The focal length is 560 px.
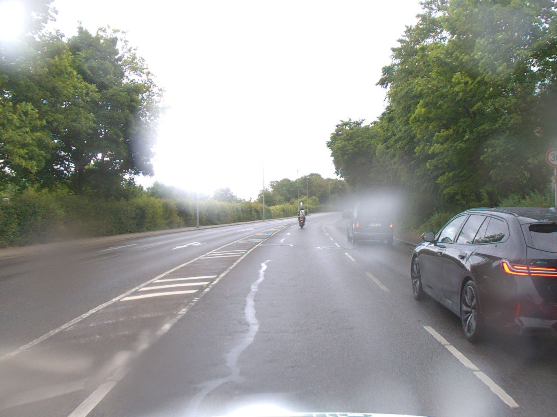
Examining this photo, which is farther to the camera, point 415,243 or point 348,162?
point 348,162

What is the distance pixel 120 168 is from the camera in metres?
36.8

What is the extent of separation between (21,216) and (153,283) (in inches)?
626

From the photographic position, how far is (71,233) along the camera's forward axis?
2855cm

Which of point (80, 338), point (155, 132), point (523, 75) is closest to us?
point (80, 338)

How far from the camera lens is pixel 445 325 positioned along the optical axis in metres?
6.89

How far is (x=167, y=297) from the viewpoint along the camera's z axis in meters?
8.87

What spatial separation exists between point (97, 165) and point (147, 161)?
645cm

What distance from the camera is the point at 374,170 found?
50.6 meters

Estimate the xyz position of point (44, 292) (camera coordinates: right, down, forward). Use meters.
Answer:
(-3.97, 1.36, 9.68)

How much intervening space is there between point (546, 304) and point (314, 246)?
15.1 m

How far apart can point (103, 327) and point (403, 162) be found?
23.4 metres

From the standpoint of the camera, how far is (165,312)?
7.57 meters

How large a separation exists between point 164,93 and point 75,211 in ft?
42.3

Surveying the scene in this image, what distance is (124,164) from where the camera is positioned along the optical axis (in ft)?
116

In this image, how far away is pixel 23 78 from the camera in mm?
23475

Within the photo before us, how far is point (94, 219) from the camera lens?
31051mm

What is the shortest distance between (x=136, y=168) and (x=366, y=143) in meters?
21.9

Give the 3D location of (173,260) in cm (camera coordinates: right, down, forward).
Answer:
(-272, 130, 1469)

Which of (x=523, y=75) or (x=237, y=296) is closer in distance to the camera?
(x=237, y=296)

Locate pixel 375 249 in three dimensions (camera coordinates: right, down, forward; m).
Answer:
(3.32, 1.34, 19.23)

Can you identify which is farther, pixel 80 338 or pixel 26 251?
pixel 26 251

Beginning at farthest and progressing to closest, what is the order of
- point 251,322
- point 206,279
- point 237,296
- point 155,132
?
point 155,132 → point 206,279 → point 237,296 → point 251,322
